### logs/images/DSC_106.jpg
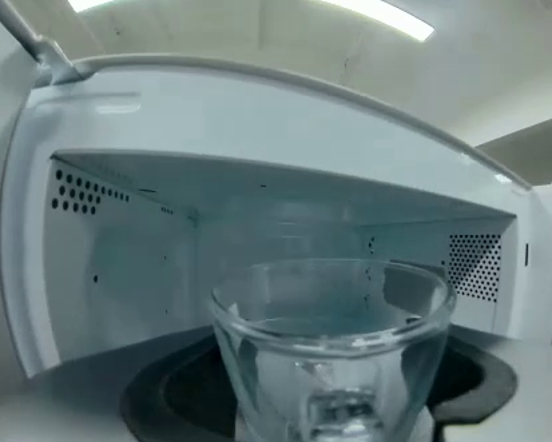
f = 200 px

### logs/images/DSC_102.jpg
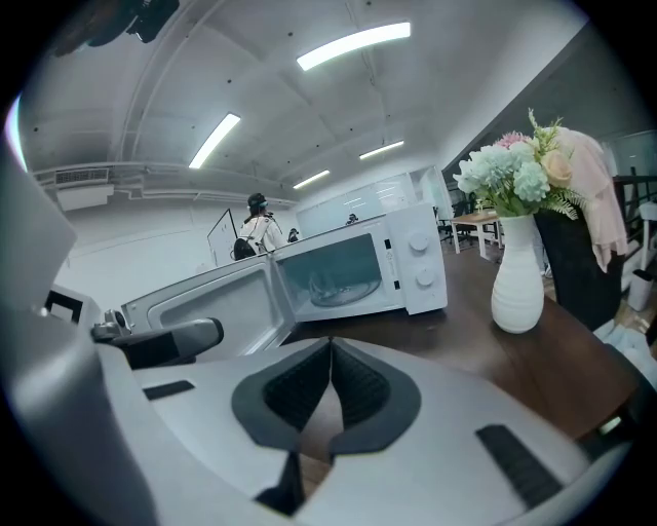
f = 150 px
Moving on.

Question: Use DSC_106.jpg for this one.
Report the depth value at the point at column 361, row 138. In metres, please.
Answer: 0.068 m

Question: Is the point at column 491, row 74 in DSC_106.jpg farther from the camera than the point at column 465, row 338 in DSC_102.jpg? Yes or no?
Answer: Yes

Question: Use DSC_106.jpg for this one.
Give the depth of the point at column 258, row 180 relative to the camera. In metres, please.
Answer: 0.083 m

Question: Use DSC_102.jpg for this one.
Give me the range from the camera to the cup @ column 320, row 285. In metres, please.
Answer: 0.501 m

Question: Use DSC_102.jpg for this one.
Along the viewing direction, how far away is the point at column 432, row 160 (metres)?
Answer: 3.896 m

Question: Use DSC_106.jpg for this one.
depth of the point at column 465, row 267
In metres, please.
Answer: 0.140 m

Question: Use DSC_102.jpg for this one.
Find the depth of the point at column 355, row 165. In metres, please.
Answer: 4.825 m

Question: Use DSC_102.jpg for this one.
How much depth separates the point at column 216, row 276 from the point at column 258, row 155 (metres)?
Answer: 3.206 m

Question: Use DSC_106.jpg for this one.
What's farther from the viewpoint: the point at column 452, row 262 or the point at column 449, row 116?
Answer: The point at column 449, row 116

